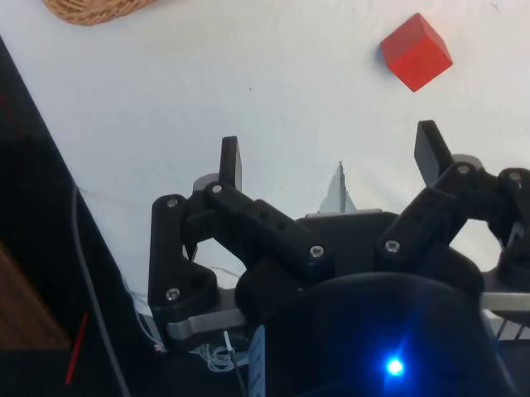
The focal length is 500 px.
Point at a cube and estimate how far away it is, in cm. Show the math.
Position in the image: (415, 50)
Endpoints: (396, 30), (435, 77)
Apparent size = √((435 − 396)² + (77 − 30)²) = 61 px
Actual size ≈ 6.6 cm
Distance from the camera = focal length × actual size ÷ apparent size = 500 × 6.6 ÷ 61 = 54.1 cm
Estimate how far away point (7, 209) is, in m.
1.435
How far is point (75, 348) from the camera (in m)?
1.188
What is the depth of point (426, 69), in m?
0.526
